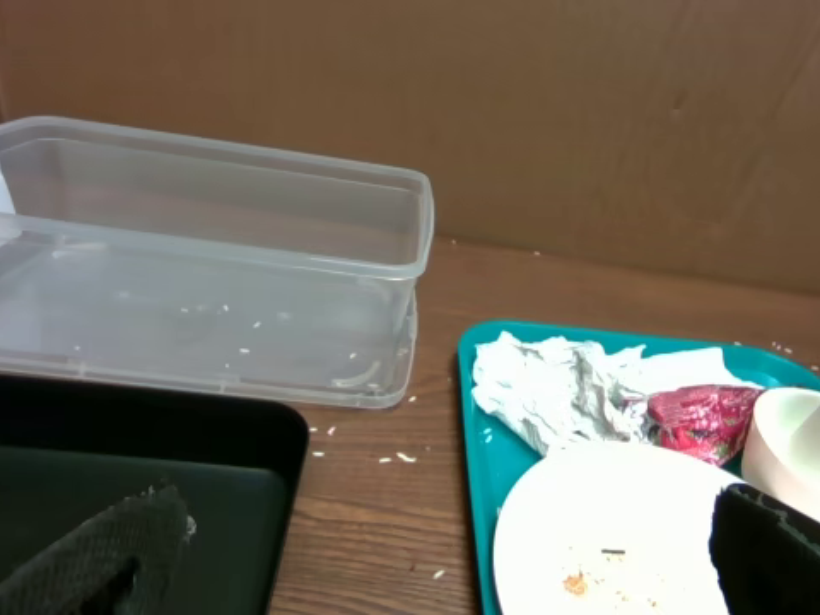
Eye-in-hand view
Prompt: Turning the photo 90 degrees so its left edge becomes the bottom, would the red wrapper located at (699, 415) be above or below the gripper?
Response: above

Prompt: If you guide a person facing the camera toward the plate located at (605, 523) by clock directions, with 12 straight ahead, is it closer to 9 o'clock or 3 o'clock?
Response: 9 o'clock

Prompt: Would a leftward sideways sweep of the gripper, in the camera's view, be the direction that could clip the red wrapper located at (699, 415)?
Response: no

